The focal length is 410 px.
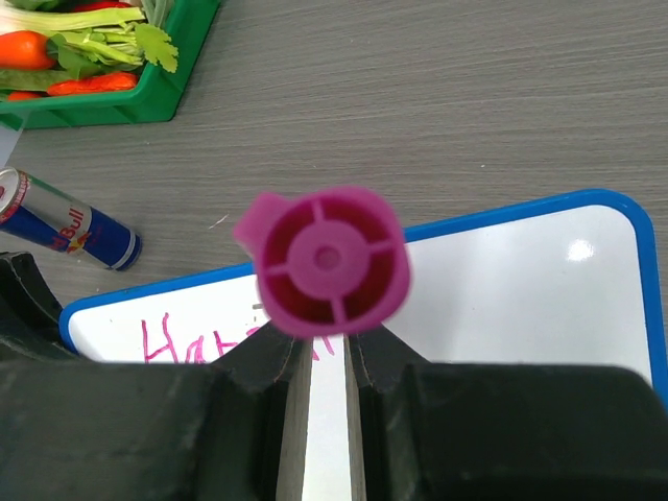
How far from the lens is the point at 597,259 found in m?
0.16

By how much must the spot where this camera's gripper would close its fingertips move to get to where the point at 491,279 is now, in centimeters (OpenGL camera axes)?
(6.8, 0.6, -2.2)

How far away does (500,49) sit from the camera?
364 mm

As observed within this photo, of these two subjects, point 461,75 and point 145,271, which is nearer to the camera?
point 461,75

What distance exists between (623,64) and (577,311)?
26.5cm

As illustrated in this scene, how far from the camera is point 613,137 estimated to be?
30.2 centimetres

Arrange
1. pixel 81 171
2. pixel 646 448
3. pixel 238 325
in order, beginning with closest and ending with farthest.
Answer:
1. pixel 646 448
2. pixel 238 325
3. pixel 81 171

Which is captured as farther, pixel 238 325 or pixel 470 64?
pixel 470 64

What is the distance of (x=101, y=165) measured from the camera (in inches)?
20.11

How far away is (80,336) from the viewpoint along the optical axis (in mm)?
234

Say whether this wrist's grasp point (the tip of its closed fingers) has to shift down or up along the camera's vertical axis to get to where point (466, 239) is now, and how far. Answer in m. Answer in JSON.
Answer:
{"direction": "up", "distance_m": 0.022}

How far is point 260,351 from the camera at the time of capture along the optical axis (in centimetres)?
8.9

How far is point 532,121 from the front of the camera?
12.97 inches

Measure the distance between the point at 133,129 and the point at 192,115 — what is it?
0.09 metres

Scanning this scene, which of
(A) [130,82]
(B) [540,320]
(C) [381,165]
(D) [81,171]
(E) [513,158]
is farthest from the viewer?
(D) [81,171]

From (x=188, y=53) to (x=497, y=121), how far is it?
0.37 metres

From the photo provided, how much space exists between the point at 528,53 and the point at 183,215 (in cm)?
36.4

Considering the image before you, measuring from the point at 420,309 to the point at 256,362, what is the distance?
4.56 inches

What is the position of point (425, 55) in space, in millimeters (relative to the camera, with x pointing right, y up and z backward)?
(87, 187, -391)

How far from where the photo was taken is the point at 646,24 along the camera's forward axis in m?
0.32

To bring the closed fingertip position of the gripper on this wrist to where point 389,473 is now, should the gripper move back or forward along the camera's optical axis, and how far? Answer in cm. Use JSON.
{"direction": "back", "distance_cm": 9.4}

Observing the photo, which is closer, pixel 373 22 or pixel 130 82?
pixel 373 22

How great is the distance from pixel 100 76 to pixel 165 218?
0.21 metres

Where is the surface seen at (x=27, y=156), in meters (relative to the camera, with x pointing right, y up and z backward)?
(-0.442, 0.135, -0.581)

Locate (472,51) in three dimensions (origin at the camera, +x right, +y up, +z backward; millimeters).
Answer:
(126, 183, -373)

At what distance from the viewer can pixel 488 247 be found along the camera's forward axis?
168 mm

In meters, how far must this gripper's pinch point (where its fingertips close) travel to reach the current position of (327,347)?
0.06
